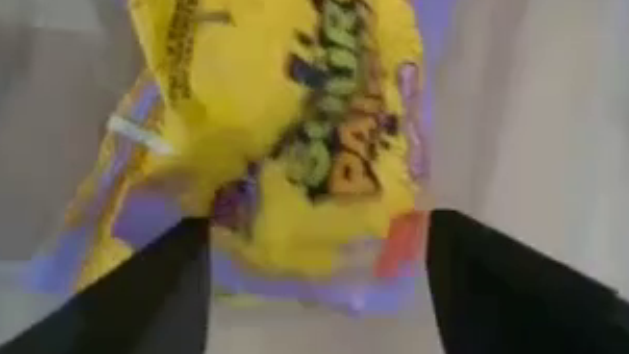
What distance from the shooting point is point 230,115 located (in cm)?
10.6

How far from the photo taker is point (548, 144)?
0.662 feet

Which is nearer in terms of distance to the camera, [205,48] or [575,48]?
[205,48]

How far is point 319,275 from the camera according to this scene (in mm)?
129

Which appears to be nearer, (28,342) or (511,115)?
(28,342)

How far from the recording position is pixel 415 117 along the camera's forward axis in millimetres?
131

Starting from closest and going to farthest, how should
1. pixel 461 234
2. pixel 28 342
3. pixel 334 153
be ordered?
1. pixel 28 342
2. pixel 461 234
3. pixel 334 153

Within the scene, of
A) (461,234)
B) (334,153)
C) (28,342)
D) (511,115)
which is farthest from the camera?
(511,115)

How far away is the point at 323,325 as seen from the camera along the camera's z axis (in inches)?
6.95

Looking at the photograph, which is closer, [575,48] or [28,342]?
[28,342]

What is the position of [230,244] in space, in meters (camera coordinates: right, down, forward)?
(-0.015, 0.012, 0.120)

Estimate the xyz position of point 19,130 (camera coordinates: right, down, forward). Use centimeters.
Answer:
(-6.3, -1.0, 14.0)

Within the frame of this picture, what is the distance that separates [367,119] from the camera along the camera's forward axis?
4.84 inches

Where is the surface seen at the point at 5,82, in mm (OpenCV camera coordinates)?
(-66, -20, 138)

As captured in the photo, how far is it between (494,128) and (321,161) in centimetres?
8.8

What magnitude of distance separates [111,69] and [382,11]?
6.2 centimetres

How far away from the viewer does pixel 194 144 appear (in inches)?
4.25

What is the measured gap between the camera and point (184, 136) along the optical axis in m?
0.107

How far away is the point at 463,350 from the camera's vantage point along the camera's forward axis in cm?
9.7

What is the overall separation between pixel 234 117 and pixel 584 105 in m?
0.136
